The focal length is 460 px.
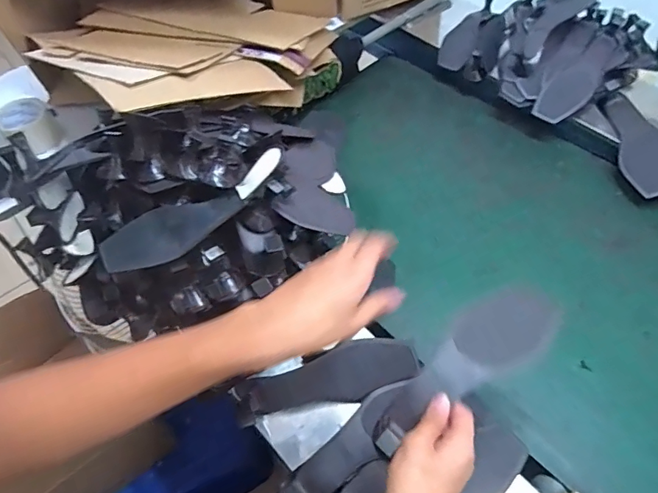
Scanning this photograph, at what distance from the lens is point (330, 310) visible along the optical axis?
1.231 feet

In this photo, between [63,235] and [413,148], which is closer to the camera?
[63,235]

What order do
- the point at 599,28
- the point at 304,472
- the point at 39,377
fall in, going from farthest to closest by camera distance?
the point at 599,28
the point at 304,472
the point at 39,377

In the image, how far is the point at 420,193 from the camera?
807mm

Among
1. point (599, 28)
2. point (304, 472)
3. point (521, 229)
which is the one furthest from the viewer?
point (599, 28)

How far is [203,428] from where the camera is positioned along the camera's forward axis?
107.5 cm

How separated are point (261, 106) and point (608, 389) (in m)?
0.718

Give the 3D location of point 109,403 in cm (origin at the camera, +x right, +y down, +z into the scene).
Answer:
(-16.3, 11.7, 34.1)

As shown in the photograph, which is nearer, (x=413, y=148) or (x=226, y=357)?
(x=226, y=357)

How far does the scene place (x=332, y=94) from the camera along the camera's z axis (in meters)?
1.011

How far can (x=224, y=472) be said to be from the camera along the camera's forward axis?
1022 millimetres

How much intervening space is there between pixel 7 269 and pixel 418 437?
2.056 m

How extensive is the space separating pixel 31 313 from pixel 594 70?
1.164 m

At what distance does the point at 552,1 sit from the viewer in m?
0.900

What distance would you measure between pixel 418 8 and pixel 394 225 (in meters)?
0.617

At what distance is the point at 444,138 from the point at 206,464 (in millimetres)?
868

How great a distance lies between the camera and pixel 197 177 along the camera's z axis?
21.80 inches

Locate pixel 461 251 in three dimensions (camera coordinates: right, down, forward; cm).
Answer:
(21.7, 0.8, 75.1)

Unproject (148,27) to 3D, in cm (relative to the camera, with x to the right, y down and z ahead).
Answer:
(-33.9, -41.2, 85.9)

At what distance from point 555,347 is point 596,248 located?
21.7cm

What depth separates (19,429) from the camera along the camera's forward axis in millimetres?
326

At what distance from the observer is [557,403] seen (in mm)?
597

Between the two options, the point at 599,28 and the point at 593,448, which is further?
the point at 599,28
